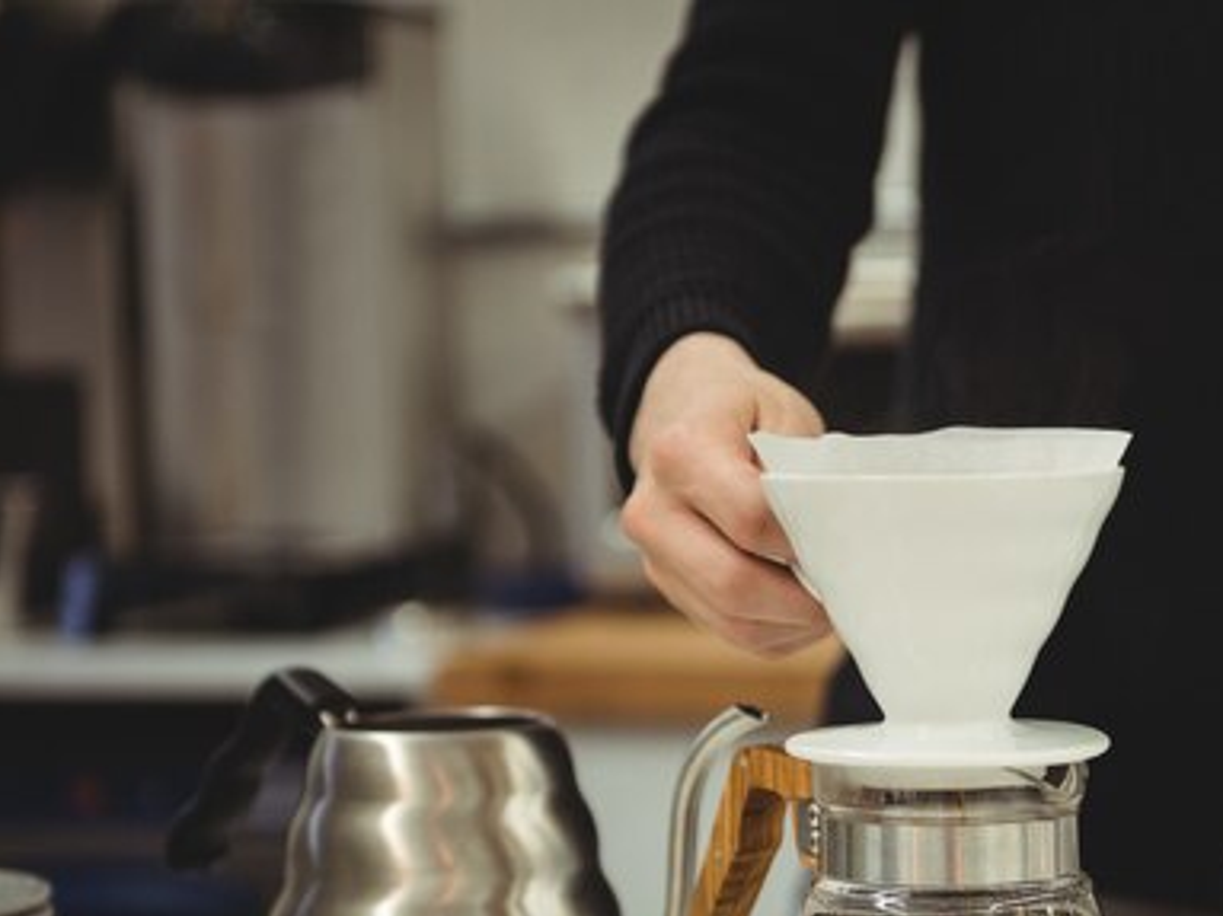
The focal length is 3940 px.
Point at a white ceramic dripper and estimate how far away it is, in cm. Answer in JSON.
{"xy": [943, 579], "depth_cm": 122.8}
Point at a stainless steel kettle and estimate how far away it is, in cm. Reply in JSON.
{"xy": [429, 885], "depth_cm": 139.1}
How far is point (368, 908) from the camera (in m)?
1.39
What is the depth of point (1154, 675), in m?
1.70
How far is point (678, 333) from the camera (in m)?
1.51
